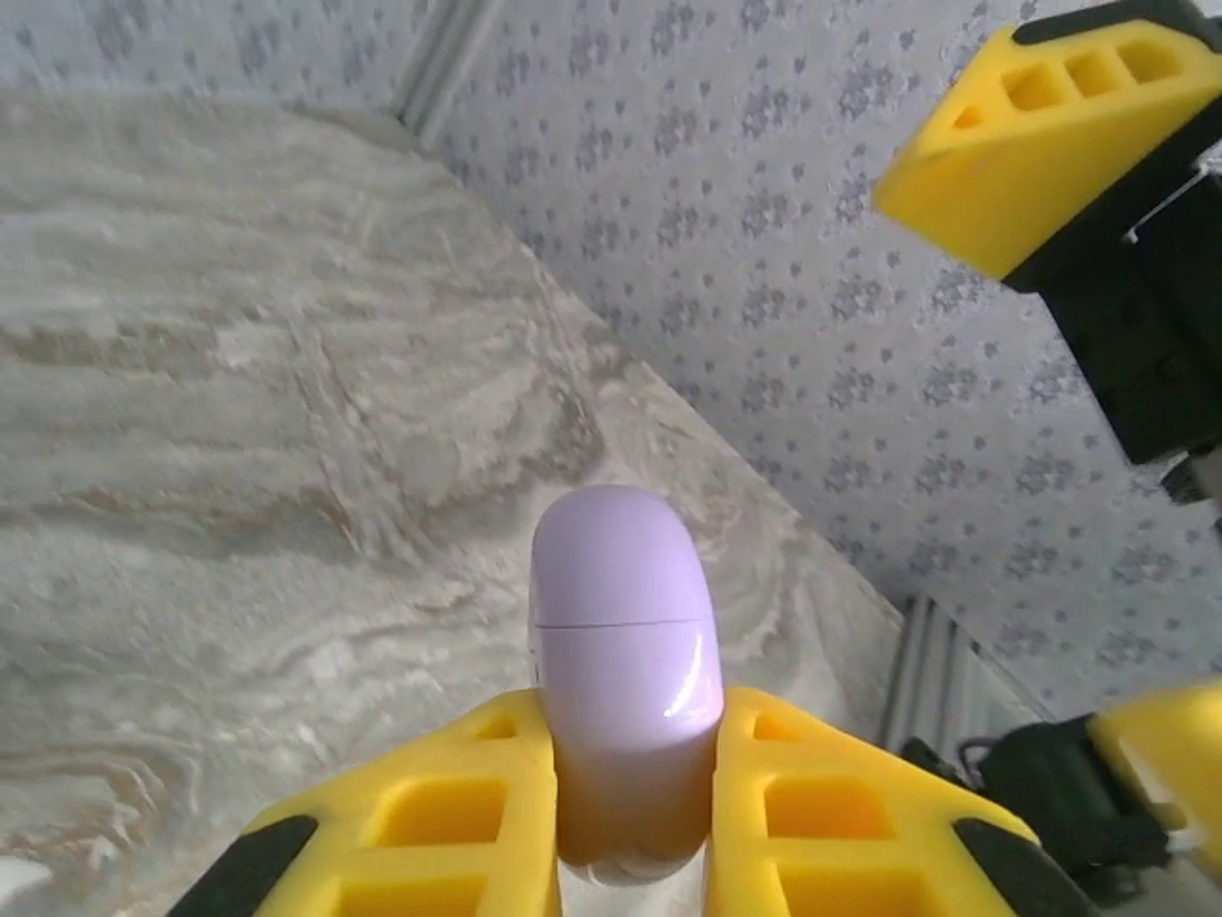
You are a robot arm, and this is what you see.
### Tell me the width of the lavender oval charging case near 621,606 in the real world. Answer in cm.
2

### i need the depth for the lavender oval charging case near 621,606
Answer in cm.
8

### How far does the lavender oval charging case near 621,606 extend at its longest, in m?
0.04

